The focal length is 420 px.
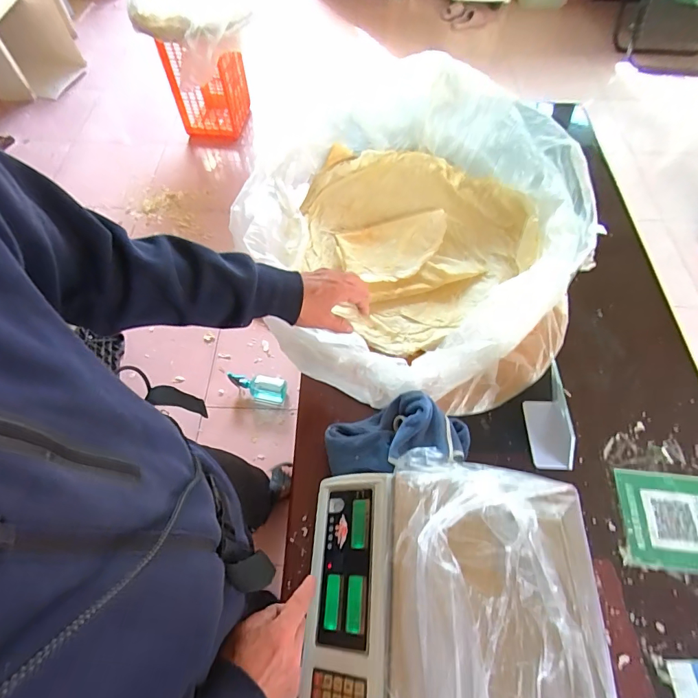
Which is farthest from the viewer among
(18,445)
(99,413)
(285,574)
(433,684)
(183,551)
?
(285,574)

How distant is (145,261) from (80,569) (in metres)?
0.281

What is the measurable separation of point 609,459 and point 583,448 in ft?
0.128

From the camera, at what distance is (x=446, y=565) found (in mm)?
450

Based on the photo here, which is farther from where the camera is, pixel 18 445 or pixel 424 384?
pixel 424 384

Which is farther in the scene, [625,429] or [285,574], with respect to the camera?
[625,429]

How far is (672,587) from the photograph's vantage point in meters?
0.555

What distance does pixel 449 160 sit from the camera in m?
0.898

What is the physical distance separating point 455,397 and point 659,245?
1648 millimetres

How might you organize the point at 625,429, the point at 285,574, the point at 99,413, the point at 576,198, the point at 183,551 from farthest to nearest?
the point at 576,198 → the point at 625,429 → the point at 285,574 → the point at 183,551 → the point at 99,413

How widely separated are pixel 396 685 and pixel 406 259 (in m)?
0.637

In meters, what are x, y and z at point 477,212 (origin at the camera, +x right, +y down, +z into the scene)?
(0.260, -0.275, 0.838)

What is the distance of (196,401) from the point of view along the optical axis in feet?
1.958

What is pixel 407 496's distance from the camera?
1.615ft

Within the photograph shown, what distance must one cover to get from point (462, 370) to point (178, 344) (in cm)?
132.7

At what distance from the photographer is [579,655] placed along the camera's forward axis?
0.405 m

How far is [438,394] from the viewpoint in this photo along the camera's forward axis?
647mm

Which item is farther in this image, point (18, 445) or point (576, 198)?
point (576, 198)

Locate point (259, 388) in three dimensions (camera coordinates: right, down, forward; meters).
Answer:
(-0.327, 0.144, 1.519)

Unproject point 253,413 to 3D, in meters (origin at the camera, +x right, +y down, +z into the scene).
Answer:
(-0.344, 0.235, 1.505)

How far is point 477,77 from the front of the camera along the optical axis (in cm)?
81.1

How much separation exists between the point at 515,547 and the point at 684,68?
103.04 inches

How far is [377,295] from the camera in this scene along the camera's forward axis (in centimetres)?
75.5
